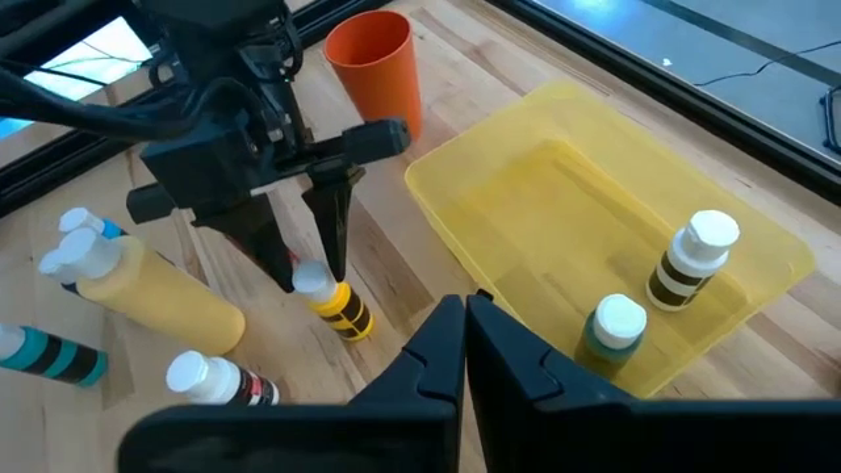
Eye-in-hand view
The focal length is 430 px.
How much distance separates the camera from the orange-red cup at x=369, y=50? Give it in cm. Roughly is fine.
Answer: 44cm
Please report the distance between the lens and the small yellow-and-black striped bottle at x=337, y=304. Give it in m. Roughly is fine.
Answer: 0.32m
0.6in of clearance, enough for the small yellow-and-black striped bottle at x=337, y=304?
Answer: no
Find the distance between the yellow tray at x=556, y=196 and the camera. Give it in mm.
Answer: 414mm
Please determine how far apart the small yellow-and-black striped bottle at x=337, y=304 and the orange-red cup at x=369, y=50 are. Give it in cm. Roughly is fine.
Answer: 27cm
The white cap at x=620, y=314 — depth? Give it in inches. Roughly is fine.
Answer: 10in
